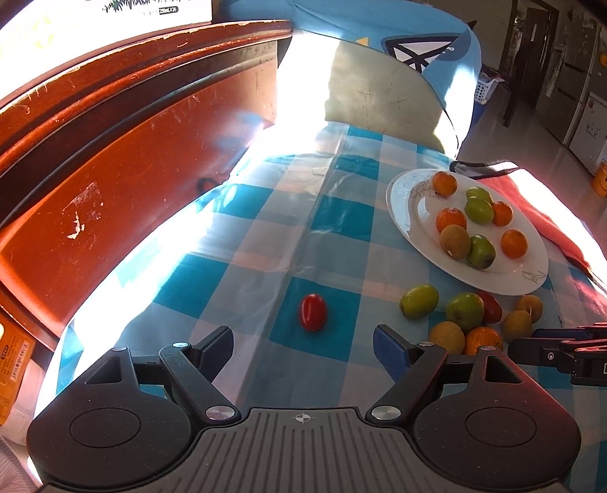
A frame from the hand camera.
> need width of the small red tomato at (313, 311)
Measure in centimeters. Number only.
2.0
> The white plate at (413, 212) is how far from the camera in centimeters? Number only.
27.3
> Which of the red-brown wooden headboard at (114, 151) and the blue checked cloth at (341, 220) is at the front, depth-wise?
red-brown wooden headboard
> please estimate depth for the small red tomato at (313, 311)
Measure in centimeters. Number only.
18.7
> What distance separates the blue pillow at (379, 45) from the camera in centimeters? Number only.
30.7
